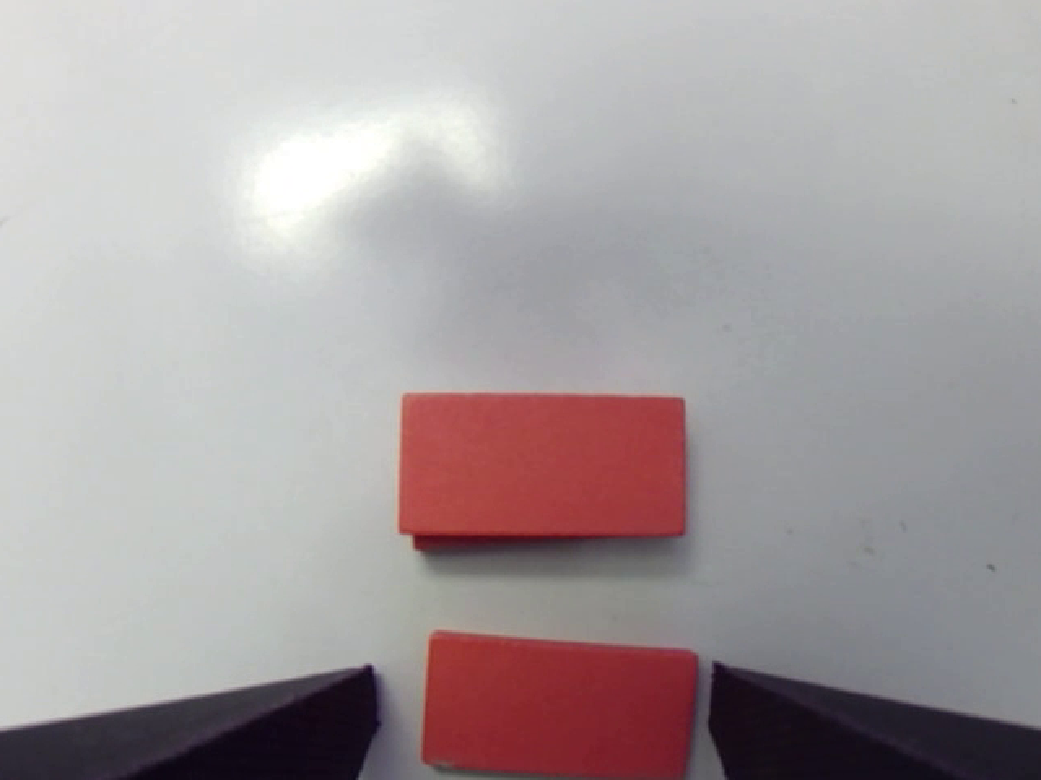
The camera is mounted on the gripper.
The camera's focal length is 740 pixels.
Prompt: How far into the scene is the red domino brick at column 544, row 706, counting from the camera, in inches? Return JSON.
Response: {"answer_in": 4.3}

